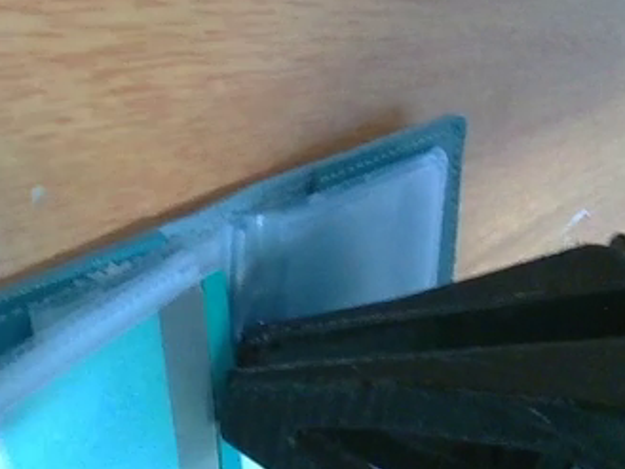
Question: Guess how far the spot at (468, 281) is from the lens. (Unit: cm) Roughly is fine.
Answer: 16 cm

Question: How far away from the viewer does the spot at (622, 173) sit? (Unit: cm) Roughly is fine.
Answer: 37 cm

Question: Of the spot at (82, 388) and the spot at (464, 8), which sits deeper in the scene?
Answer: the spot at (464, 8)

